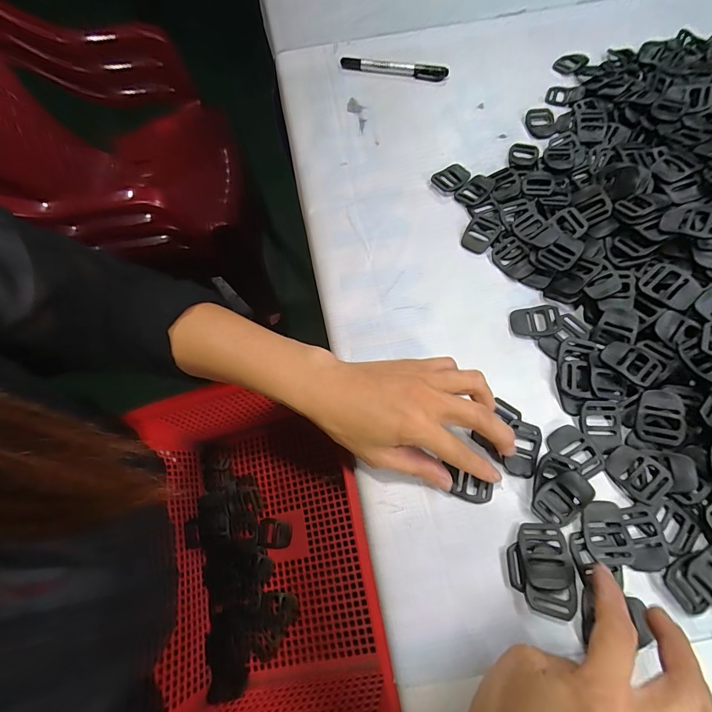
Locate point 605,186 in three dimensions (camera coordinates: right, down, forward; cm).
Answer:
(22.6, -15.4, 33.5)

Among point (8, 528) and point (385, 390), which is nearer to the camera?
point (8, 528)

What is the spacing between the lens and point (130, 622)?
21.2cm

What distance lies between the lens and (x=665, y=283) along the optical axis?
29.2 cm

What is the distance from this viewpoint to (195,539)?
1.307 feet

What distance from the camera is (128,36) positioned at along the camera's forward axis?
78.1 centimetres

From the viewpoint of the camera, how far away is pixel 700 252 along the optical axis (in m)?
0.289

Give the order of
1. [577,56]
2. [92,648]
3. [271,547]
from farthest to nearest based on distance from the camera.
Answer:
[577,56], [271,547], [92,648]

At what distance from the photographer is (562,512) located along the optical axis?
257mm

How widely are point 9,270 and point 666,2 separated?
839mm

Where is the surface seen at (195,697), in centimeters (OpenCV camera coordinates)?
(-15.2, 32.2, 34.9)

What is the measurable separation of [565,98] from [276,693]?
0.697m

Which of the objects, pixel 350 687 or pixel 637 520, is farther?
pixel 350 687

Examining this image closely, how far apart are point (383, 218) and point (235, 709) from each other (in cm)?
48.2

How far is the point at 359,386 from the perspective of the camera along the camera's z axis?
24.6 cm

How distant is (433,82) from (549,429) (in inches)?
16.89

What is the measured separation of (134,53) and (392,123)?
2.483ft

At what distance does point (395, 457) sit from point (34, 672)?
20.1 centimetres

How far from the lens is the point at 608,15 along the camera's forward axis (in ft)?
1.701

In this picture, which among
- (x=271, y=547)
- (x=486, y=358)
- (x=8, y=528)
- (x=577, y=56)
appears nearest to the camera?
(x=8, y=528)

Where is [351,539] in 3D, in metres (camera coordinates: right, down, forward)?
(-0.005, 0.190, 0.383)

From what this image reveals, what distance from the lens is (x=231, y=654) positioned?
0.374 meters

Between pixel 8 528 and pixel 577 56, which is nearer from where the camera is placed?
pixel 8 528
